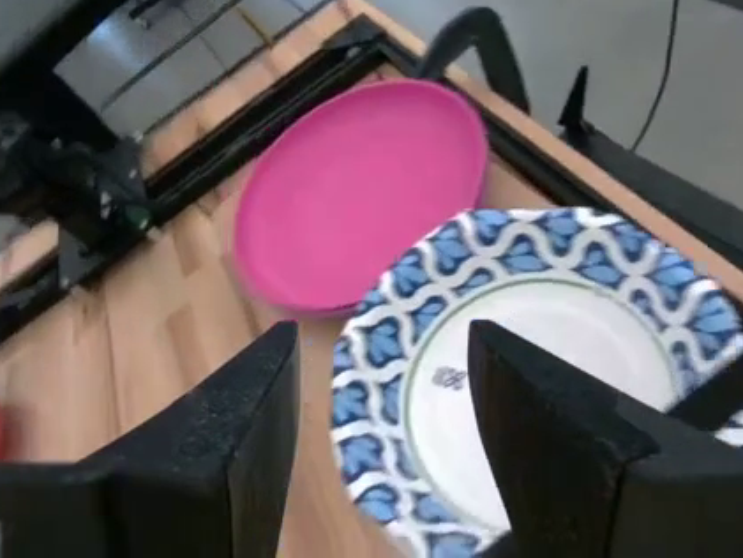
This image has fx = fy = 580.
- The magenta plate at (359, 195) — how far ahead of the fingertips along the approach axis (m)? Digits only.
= 0.309
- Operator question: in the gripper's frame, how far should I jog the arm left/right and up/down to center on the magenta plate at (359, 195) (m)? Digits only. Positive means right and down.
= 0.004, 0.057
